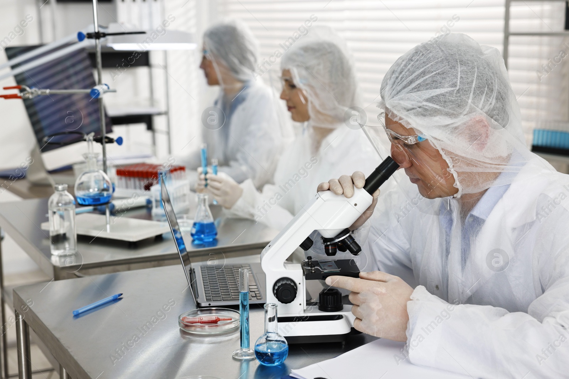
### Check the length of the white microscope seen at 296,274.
about 0.4 m

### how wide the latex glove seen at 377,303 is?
about 0.1 m

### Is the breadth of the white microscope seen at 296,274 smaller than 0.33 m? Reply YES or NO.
YES

